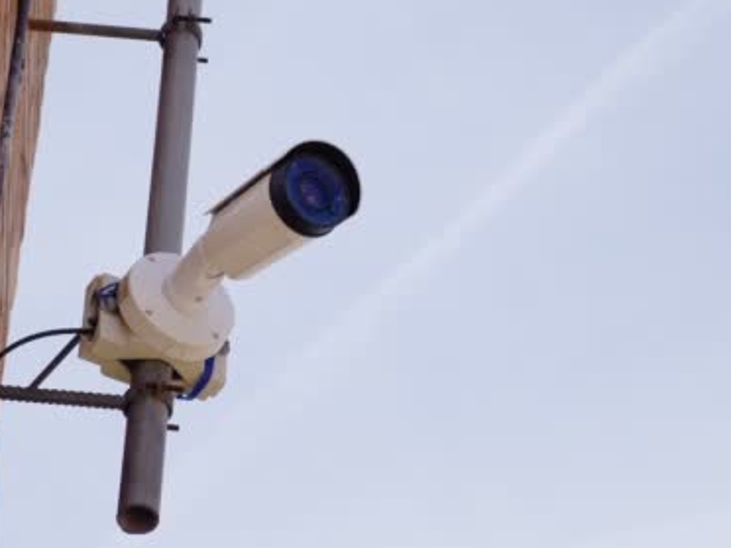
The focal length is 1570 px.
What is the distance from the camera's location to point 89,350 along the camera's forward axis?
2303mm

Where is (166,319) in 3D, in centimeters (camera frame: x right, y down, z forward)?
(-28, 6, 223)

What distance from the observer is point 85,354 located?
230 centimetres

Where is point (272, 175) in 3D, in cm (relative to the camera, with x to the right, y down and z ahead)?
(-12, -12, 200)

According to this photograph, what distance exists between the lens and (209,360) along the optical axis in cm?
232

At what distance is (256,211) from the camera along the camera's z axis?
2.01 metres

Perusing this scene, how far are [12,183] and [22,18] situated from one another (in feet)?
1.25

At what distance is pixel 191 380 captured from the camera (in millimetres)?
2316

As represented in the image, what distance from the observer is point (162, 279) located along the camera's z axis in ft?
7.43

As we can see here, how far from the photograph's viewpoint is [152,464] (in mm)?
2164

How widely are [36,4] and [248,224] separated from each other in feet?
2.56

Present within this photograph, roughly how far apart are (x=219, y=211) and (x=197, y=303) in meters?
0.19

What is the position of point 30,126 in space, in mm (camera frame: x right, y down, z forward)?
(-568, -250, 2656)

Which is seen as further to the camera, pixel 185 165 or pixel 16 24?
pixel 185 165

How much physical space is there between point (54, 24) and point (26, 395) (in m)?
0.71

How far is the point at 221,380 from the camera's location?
2350 millimetres

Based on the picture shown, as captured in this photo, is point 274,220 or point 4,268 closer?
point 274,220

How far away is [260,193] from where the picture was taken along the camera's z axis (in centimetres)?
201

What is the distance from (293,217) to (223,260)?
0.57 feet

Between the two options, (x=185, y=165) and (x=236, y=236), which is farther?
(x=185, y=165)

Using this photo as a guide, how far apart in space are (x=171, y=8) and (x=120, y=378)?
2.55 feet
